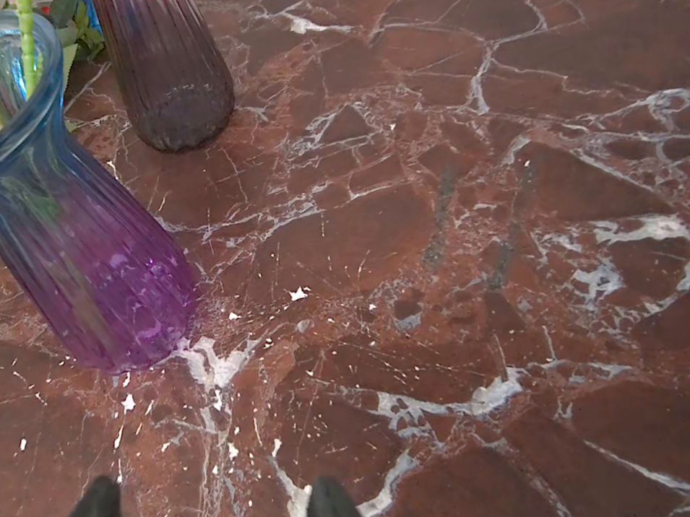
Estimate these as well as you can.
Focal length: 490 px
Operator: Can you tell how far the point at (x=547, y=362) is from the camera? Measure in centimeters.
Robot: 34.5 cm
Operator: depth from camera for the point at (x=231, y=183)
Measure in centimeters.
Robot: 41.7 cm
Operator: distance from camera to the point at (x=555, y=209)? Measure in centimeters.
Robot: 39.7 cm
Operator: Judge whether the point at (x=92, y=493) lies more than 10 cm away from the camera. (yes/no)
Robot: no
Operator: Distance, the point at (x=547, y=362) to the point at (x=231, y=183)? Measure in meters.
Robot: 0.255 m
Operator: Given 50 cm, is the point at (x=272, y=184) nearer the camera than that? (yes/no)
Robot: yes
